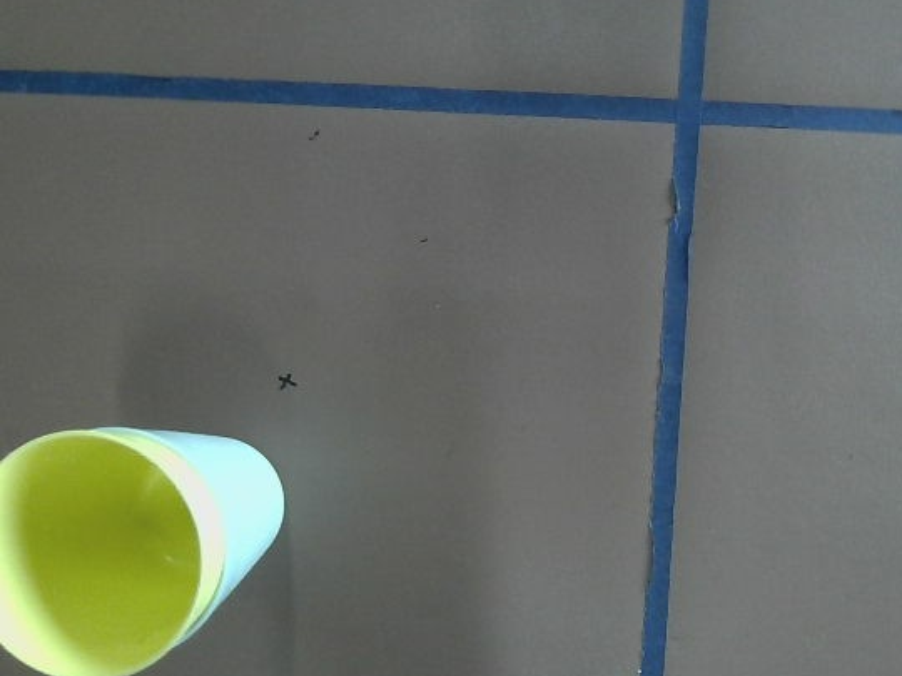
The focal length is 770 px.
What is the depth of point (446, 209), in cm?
33.1
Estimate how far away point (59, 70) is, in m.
0.332
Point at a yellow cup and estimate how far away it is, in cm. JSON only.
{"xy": [101, 553], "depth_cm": 29.5}
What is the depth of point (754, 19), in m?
0.326
